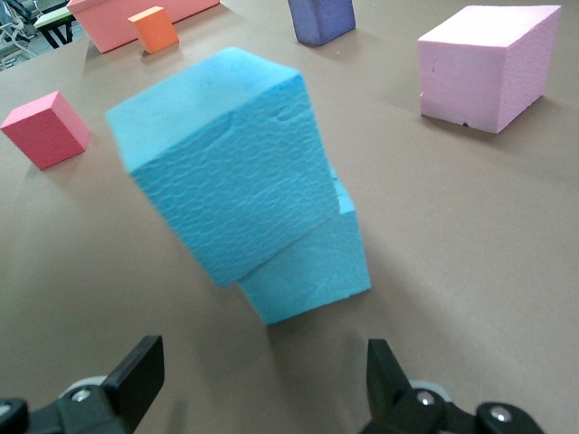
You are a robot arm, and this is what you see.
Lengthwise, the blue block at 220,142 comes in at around 3.3 in.
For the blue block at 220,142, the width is 2.3 in.
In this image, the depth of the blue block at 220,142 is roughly 4.2 in.
